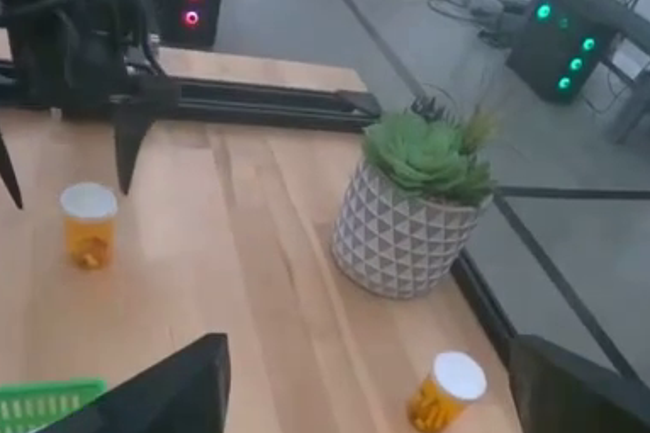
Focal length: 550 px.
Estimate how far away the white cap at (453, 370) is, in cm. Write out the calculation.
Physical span ≈ 4.4 cm
Edge pixels: (436, 358), (483, 393)
Apparent span = √((483 - 436)² + (393 - 358)²) = 59 px
Depth = focal length × physical span / apparent span = 550 × 4.4 / 59 = 41.0 cm
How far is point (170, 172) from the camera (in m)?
0.624
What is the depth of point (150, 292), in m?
0.500
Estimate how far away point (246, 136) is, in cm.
71.4
